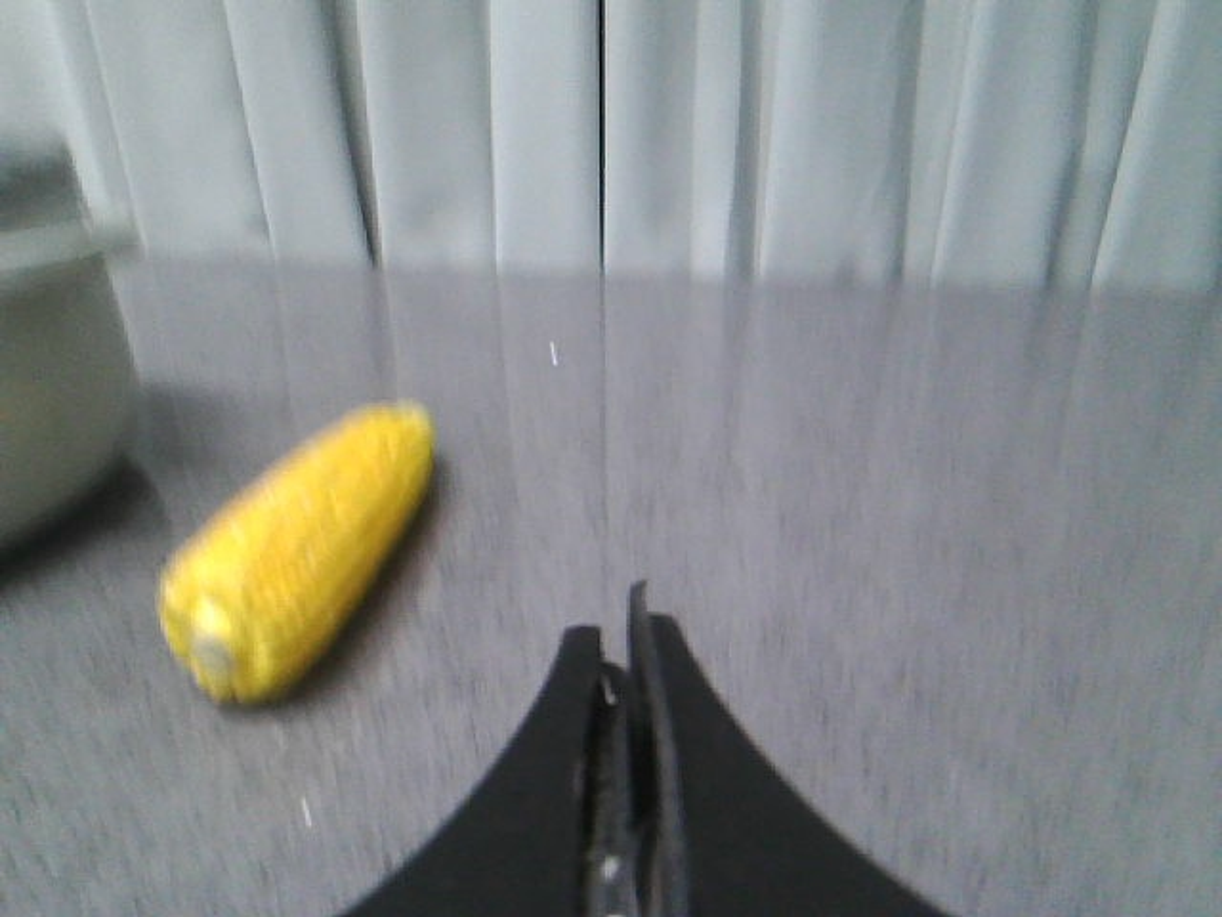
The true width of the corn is 0.06 m.
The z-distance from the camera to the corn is 0.29 m.
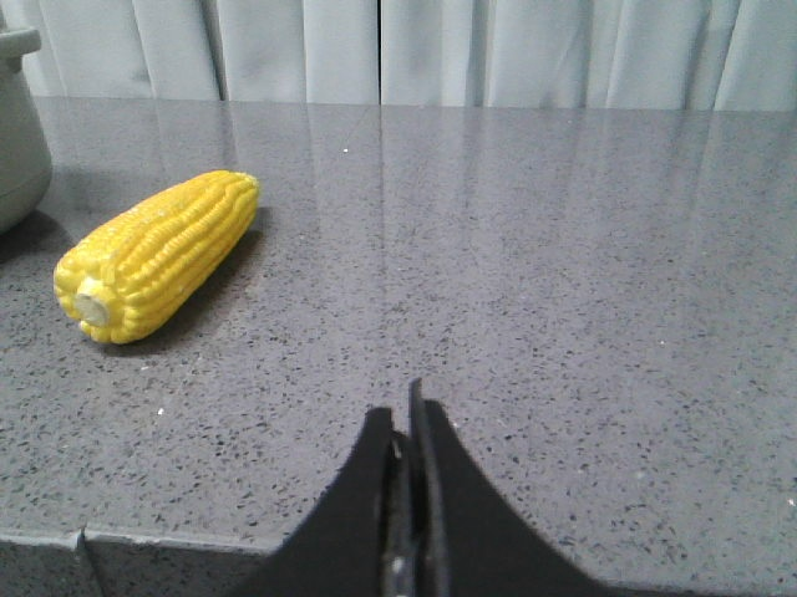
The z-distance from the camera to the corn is 0.26 m.
